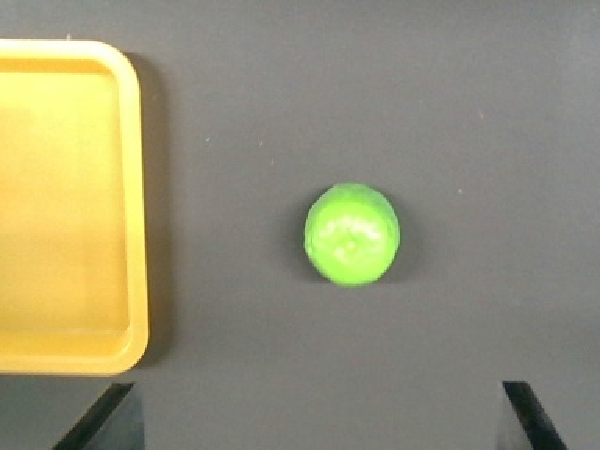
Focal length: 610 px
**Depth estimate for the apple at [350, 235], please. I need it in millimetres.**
approx. 427 millimetres

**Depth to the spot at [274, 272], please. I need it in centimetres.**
approx. 51.1 centimetres

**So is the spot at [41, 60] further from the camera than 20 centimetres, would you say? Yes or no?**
yes

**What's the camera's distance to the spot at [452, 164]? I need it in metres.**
approx. 0.480 metres

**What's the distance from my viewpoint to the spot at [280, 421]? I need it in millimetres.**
approx. 538 millimetres

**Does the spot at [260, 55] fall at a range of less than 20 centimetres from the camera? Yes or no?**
no

